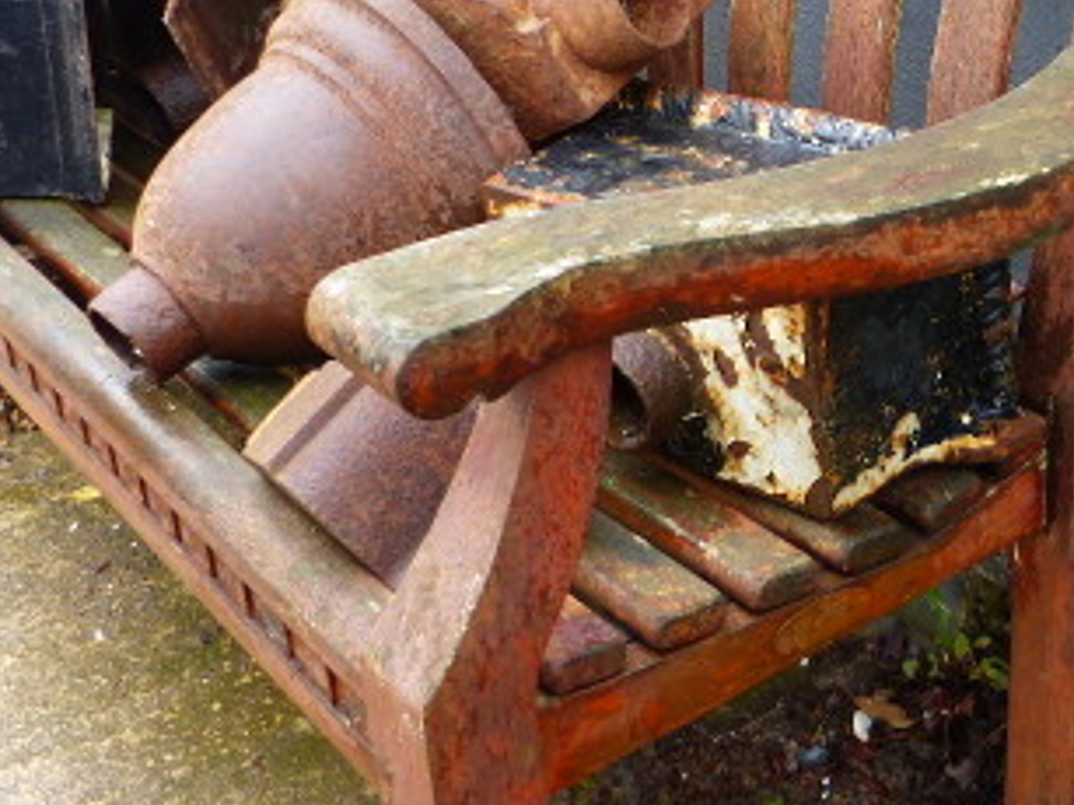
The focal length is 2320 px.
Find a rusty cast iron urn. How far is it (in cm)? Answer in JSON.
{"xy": [306, 176], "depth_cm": 150.4}
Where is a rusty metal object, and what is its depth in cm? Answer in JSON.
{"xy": [792, 355], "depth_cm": 138.0}
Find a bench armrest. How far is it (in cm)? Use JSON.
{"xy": [753, 236], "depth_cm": 121.2}
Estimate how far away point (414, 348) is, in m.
1.108
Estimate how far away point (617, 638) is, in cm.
132.8
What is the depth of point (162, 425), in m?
1.528
